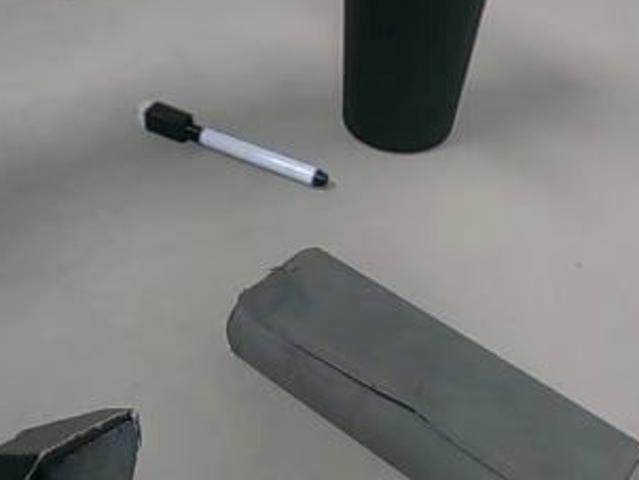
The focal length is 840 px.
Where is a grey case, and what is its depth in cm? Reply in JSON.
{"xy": [470, 428], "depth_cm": 27.0}
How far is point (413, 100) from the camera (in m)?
0.38
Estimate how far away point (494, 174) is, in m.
0.39
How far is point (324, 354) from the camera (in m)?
0.29
